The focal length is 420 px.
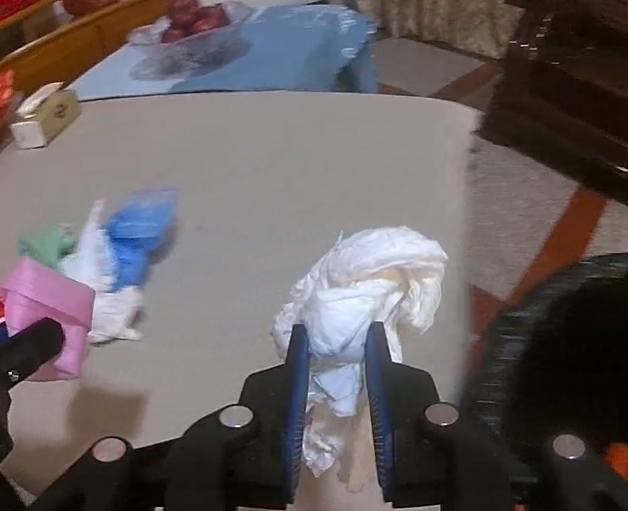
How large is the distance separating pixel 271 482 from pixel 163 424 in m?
0.26

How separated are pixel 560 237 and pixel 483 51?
1.42m

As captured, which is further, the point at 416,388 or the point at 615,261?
the point at 615,261

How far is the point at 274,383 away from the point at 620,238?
4.176ft

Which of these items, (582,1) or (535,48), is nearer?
(535,48)

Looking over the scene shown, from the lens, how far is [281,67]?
711 mm

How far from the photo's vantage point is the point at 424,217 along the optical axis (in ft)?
1.33

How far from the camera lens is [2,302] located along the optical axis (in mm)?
341

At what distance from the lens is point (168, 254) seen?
15.92 inches

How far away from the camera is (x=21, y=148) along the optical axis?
62.7 centimetres

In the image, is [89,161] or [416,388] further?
[89,161]

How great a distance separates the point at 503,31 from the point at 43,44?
2092mm

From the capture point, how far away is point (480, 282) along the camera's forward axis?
961 mm

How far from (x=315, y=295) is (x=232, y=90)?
0.61m

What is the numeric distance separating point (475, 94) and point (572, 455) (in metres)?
1.83

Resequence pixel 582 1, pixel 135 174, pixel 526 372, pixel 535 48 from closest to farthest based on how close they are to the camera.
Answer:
pixel 526 372 → pixel 135 174 → pixel 535 48 → pixel 582 1

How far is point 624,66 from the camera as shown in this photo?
42.02 inches

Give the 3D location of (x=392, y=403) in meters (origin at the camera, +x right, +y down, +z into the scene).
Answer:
(0.017, 0.032, 0.085)

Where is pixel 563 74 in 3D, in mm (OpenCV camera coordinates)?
(749, -537, 1013)

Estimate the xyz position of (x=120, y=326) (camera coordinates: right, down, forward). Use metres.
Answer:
(-0.165, 0.061, 0.326)

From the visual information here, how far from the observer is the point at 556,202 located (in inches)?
44.03

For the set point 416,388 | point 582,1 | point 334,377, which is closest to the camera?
point 416,388

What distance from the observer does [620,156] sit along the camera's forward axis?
993 mm
